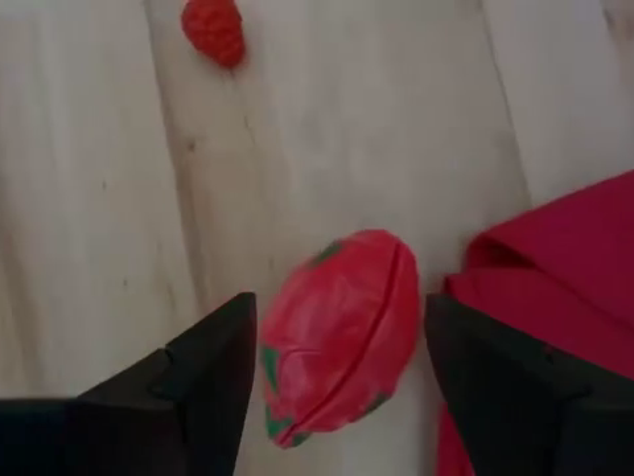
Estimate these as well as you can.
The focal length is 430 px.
Q1. What's the camera's distance to the red strawberry-shaped toy at x=338, y=335, in centimetres? Number only.
A1. 11.8

Q2. Could you work out the distance between pixel x=83, y=220 and the red strawberry-shaped toy at x=338, y=335, in centimetres? Number only.
A2. 12.0

Q3. I'd like the distance from the camera to pixel x=324, y=134. In centimetres, please. Number only.
A3. 17.4

Q4. please estimate depth for pixel x=332, y=185
In centimetres, please. Number only.
A4. 17.2

Q5. I want to know how far pixel x=344, y=138 is from the camera. In centimetres, please. Number only.
A5. 17.4

